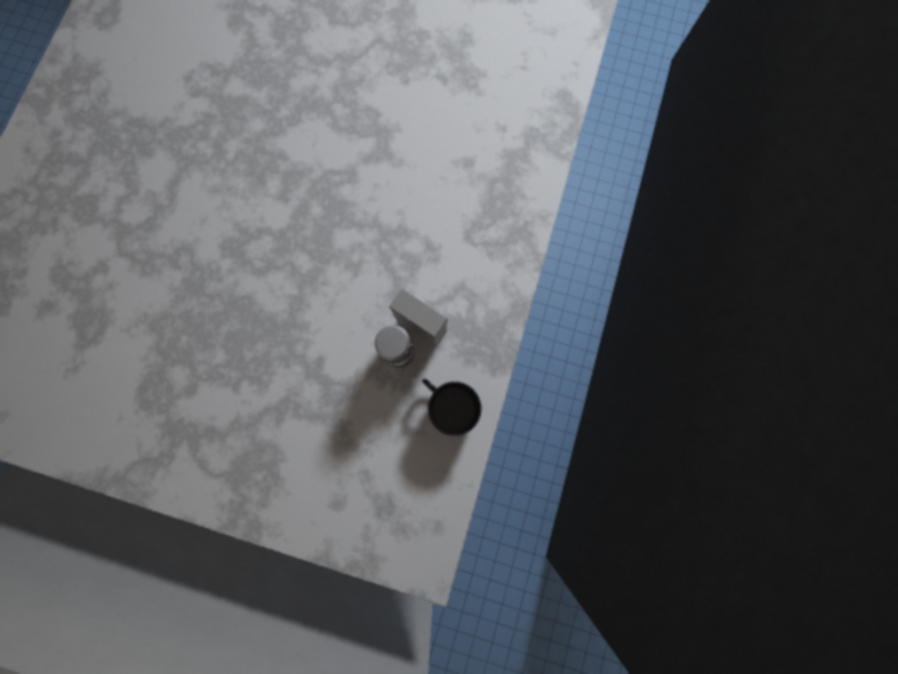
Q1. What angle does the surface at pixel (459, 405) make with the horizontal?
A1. Approx. 0°

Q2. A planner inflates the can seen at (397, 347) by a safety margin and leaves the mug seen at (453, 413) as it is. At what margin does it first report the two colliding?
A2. Approx. 4 cm

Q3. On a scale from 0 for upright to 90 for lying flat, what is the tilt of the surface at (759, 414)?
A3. Approx. 0°

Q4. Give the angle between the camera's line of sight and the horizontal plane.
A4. Approx. 80°

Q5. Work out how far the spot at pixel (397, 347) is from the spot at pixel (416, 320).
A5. Approx. 5 cm

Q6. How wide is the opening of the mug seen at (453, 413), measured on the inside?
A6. Approx. 8 cm

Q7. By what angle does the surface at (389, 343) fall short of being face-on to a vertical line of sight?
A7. Approx. 0°

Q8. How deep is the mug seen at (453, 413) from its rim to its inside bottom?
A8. Approx. 7 cm

